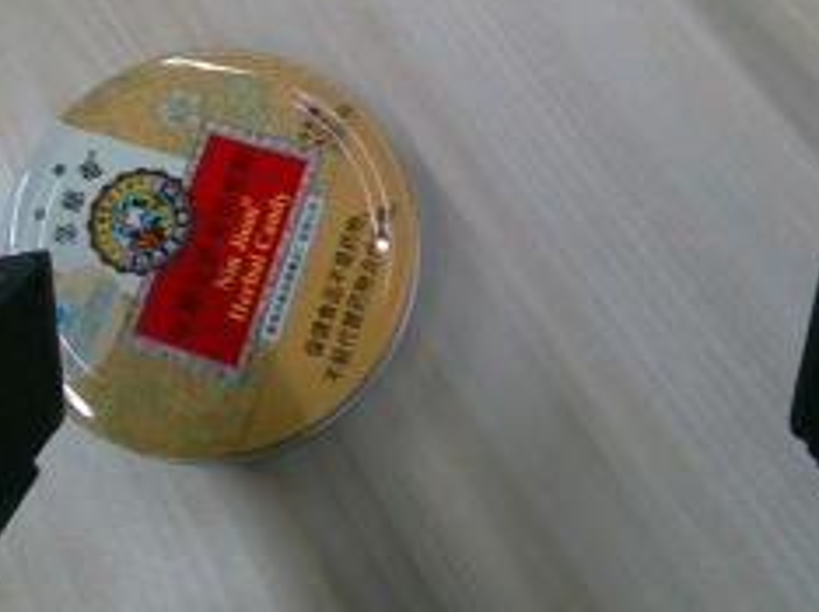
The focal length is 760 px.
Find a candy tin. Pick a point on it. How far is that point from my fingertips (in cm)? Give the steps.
Where the fingertips would meet: at (409, 264), depth ≈ 11.2 cm
Candy tin: at (211, 253), depth ≈ 12.5 cm
Ahead = object depth - fingertip depth = 12.5 - 11.2 = 1.3 cm
Right of the fingertips ≈ -3.1 cm
Down from the fingertips ≈ -0.1 cm
Distance = √(ahead² + right² + down²) = √(1.3² + (-3.1)² + (-0.1)²) = 3.4 cm
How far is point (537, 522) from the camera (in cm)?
13.3
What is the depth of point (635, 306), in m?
0.142
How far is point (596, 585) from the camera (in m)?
0.130
